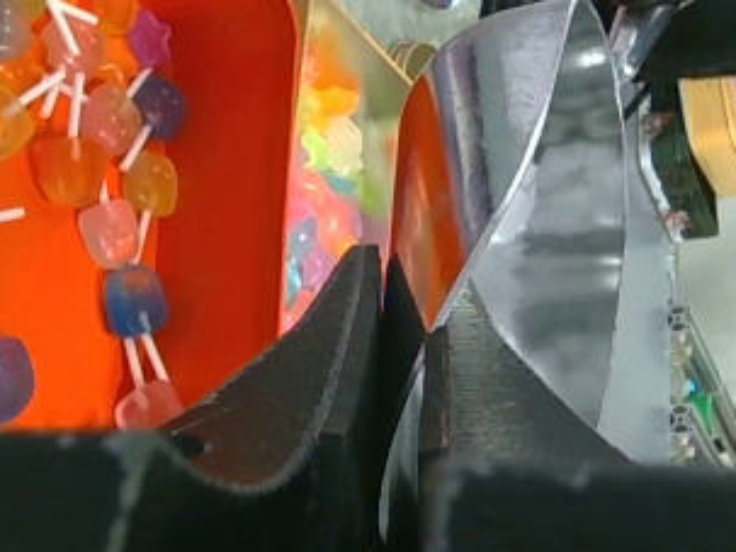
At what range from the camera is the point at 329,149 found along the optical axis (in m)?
0.427

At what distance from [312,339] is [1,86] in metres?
0.206

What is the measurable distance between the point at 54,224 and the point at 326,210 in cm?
14.5

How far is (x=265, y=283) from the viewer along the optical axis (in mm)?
310

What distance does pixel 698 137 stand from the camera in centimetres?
99.9

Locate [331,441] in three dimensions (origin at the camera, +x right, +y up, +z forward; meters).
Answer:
(-0.003, -0.013, 0.079)

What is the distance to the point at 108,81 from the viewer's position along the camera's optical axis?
1.052 ft

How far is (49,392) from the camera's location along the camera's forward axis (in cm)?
29.1

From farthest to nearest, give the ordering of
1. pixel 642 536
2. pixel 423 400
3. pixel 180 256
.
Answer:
pixel 180 256 → pixel 423 400 → pixel 642 536

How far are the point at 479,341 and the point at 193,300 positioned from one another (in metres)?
0.228

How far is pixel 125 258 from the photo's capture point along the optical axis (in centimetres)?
31.8

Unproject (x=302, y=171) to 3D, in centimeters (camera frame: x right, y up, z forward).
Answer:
(-2.7, 4.5, 40.9)

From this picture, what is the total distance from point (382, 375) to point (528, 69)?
0.226 feet

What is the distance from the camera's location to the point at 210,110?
0.341 m

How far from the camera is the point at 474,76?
5.68 inches

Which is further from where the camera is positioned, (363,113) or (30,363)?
(363,113)

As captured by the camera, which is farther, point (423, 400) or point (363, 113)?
point (363, 113)

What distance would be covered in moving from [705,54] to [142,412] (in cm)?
20.2

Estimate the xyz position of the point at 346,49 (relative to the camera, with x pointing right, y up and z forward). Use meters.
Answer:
(-0.009, 0.100, 0.413)

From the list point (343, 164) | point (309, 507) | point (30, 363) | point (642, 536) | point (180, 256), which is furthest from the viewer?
point (343, 164)

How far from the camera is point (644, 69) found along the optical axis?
0.722 feet

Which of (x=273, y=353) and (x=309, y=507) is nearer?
(x=309, y=507)

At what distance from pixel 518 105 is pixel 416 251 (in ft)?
0.095
